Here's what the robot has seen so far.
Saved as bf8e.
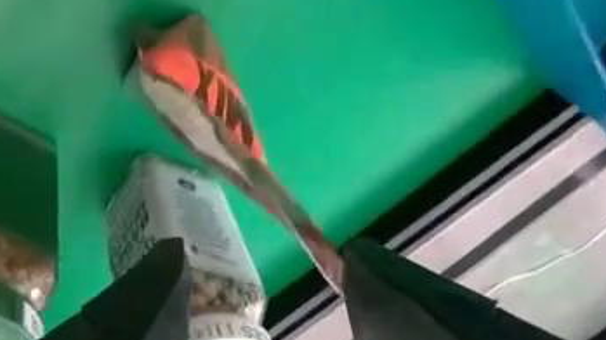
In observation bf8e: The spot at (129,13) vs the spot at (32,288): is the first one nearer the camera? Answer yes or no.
no
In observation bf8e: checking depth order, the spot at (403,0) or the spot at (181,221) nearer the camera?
spot at (181,221)
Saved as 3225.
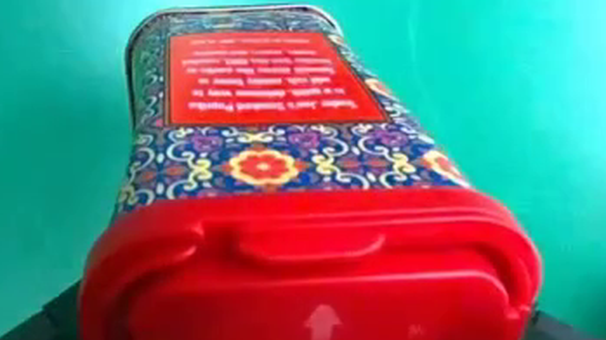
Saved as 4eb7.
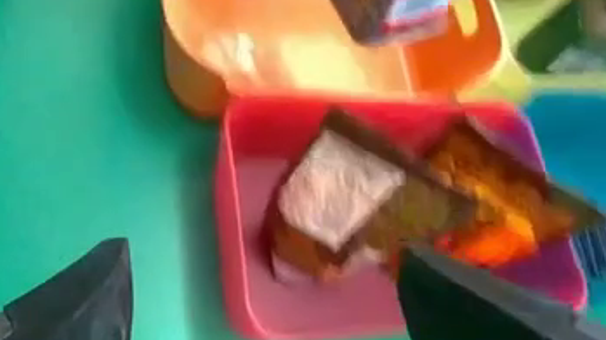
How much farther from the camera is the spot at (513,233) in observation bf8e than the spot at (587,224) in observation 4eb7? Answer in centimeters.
156.2
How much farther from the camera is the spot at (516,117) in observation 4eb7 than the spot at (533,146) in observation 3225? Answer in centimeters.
5.7
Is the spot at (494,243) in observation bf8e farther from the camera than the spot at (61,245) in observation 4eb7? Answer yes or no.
yes
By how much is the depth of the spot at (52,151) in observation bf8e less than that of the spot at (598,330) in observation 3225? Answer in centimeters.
11.8
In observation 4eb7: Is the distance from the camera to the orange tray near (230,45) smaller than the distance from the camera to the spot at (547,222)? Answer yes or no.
no
